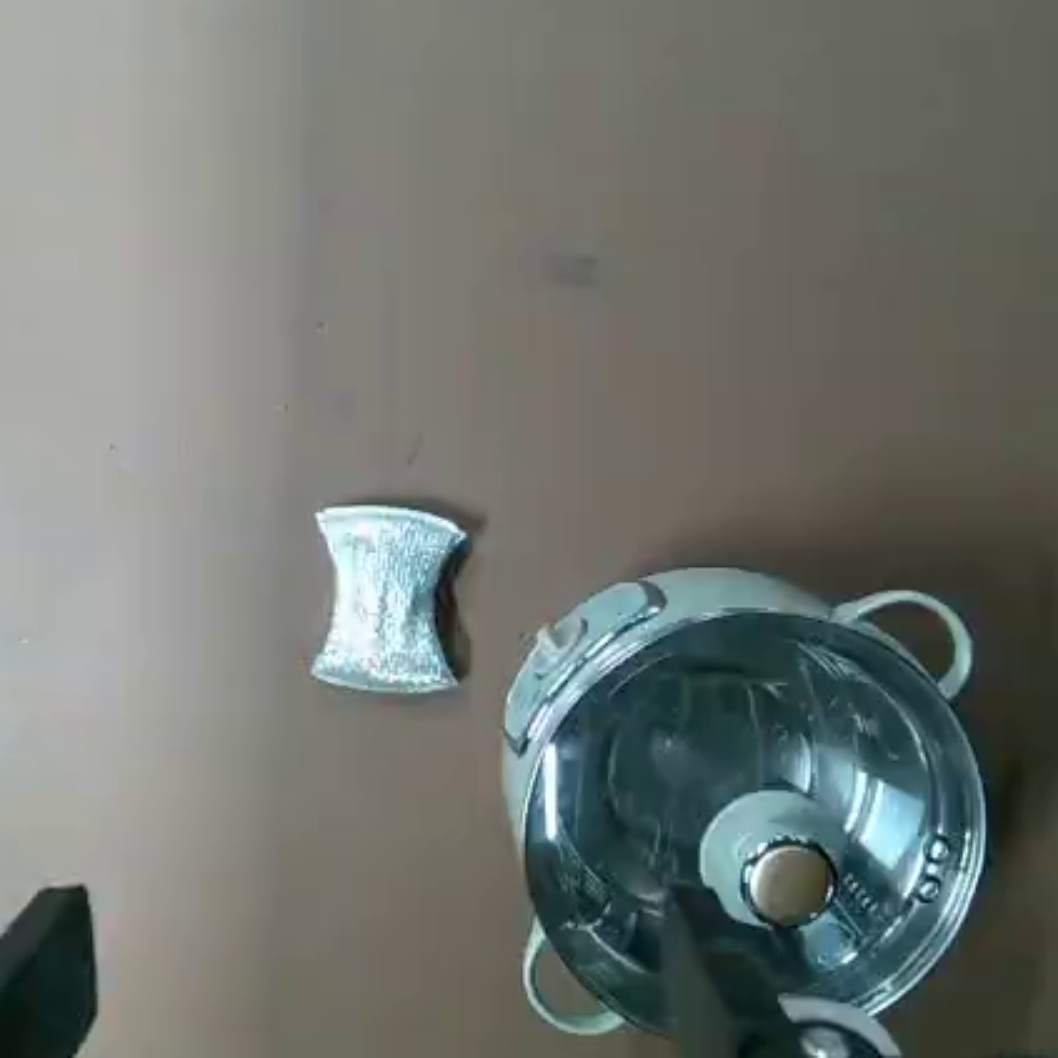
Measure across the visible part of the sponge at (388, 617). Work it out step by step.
Actual size ≈ 12.1 cm
Opposite edges: (386, 691), (392, 506)
Size in pixels = sqrt((392 - 386)^2 + (691 - 506)^2) = 185 px
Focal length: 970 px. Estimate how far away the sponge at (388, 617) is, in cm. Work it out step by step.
Depth = focal length * actual size / size in pixels = 970 * 12.1 / 185 = 63.4 cm
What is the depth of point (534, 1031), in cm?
66.6
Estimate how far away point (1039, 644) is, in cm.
62.3
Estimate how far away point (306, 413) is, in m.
0.618
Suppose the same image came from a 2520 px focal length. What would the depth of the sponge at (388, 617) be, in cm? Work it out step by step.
Depth = focal length * actual size / size in pixels = 2520 * 12.1 / 185 = 164.8 cm
